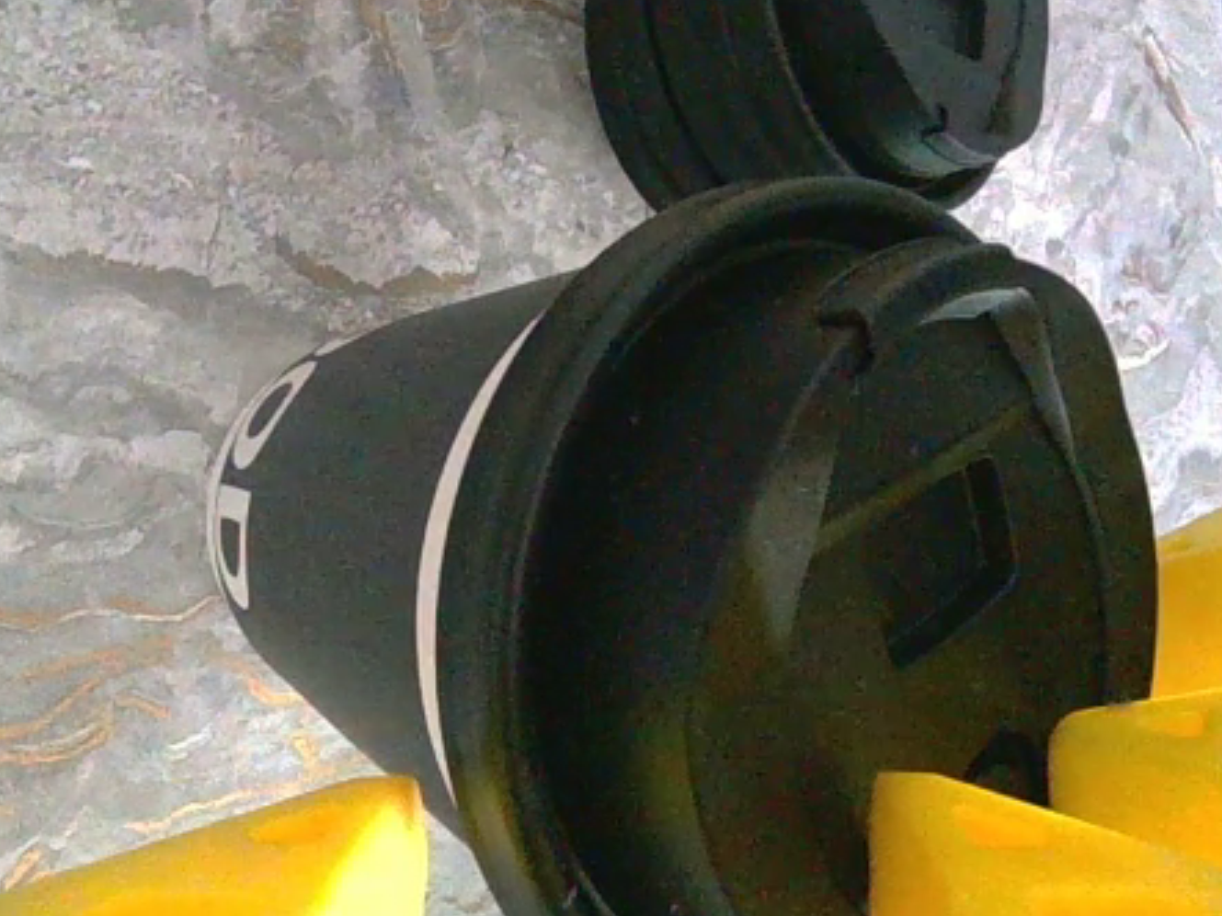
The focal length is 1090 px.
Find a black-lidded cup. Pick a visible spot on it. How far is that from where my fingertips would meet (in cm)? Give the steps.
Where the fingertips would meet: at (641, 839), depth ≈ 9.3 cm
Black-lidded cup: at (652, 547), depth ≈ 8.5 cm
Forward = object depth - fingertip depth = 8.5 - 9.3 = -0.8 cm
Right of the fingertips ≈ 0.1 cm
Down from the fingertips ≈ -2.6 cm
Total distance = √(forward² + right² + down²) = √((-0.8)² + 0.1² + (-2.6)²) = 2.7 cm
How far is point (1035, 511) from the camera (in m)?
0.109
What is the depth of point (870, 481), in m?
0.094
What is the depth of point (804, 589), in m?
0.090
